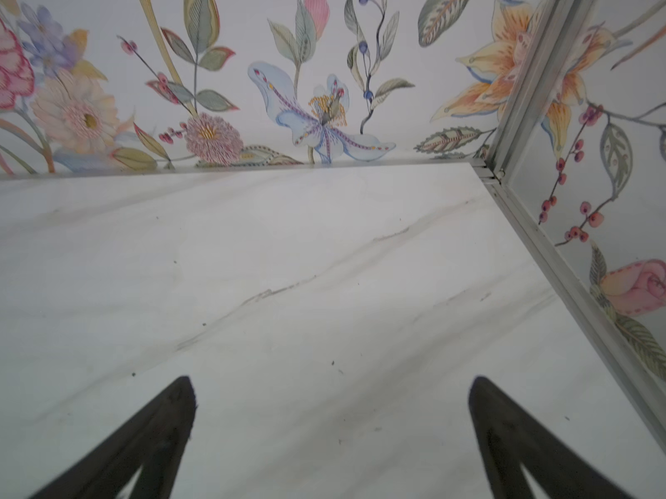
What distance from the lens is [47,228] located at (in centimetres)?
35.4

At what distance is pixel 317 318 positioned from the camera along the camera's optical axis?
26.8 cm

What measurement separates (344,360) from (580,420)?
6.90 inches

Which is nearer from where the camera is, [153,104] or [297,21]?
[297,21]

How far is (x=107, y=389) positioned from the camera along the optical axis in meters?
0.230

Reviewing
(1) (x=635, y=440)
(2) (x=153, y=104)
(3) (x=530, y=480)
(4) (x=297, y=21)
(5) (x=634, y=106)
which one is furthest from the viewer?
(2) (x=153, y=104)

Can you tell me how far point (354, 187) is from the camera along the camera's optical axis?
1.304 feet

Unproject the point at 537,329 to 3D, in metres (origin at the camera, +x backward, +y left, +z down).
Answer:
(-0.257, -0.183, 0.066)

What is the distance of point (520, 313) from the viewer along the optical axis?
0.267 metres

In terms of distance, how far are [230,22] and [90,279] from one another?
0.327 m

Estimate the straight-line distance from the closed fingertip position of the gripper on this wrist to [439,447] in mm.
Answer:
155

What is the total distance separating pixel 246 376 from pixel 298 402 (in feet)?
0.159

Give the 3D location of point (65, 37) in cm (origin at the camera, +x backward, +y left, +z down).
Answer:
(-33.9, 34.2, -25.4)

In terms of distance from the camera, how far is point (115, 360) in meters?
0.245

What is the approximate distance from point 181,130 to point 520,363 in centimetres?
51.0

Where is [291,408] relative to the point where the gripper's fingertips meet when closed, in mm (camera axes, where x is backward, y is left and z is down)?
(-123, 29, 68)

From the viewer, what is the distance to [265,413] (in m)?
0.218

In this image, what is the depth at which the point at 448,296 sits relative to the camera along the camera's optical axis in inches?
11.07

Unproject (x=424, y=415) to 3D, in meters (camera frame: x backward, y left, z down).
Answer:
(-0.215, -0.068, 0.115)

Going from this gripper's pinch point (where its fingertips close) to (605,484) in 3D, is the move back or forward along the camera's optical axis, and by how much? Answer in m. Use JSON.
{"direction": "back", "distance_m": 0.038}

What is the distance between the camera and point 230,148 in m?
0.451

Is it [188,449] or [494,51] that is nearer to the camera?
[188,449]

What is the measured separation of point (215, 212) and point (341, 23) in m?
0.278

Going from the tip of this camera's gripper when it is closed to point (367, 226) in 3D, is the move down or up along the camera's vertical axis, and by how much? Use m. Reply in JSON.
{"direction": "up", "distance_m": 0.073}

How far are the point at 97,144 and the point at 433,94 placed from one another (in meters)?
0.534

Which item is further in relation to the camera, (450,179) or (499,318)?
(450,179)

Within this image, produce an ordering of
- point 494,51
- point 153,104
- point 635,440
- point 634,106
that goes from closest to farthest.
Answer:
point 635,440 → point 634,106 → point 494,51 → point 153,104
